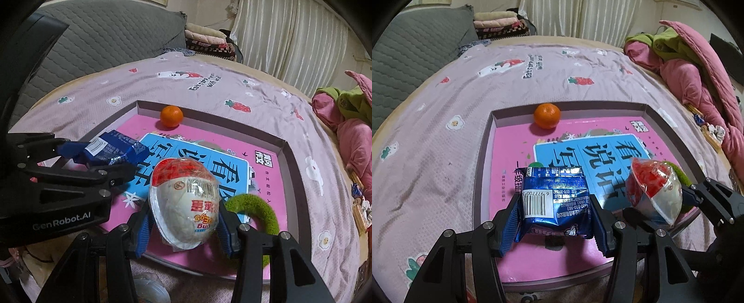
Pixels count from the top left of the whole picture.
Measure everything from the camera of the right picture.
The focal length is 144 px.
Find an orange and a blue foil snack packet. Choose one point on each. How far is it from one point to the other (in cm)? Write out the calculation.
Orange: at (547, 115), depth ≈ 19.4 cm
Blue foil snack packet: at (555, 200), depth ≈ 10.0 cm
Gap across the image ≈ 9.1 cm
Depth gap = 19.4 − 10.0 = 9.4 cm
Straight-line distance = √(gap across the image² + depth gap²) = √(9.1² + 9.4²) = 13.1 cm
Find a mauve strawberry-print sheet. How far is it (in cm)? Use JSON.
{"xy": [441, 130], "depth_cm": 18.9}
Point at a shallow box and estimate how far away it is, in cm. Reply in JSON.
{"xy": [483, 149], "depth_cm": 15.7}
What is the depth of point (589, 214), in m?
0.097
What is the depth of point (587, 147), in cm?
19.4
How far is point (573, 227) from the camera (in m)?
0.094
